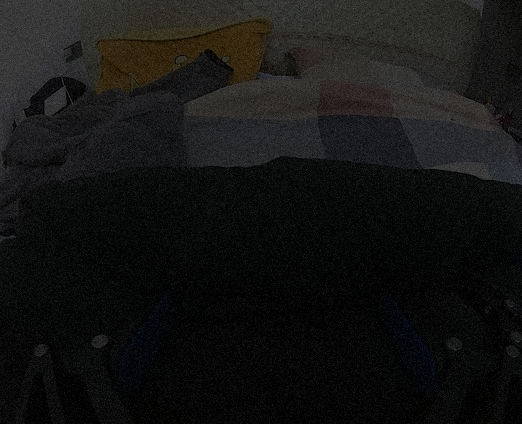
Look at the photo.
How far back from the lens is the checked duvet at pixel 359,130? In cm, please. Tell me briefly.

I'd say 41.6cm.

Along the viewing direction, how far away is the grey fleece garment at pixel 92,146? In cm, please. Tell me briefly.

It's 26.7cm away.

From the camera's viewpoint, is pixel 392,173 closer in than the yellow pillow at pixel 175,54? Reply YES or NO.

YES

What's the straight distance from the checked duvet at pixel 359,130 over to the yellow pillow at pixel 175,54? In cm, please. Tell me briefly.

About 61.7cm.

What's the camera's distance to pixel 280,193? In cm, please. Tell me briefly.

Approximately 9.7cm.

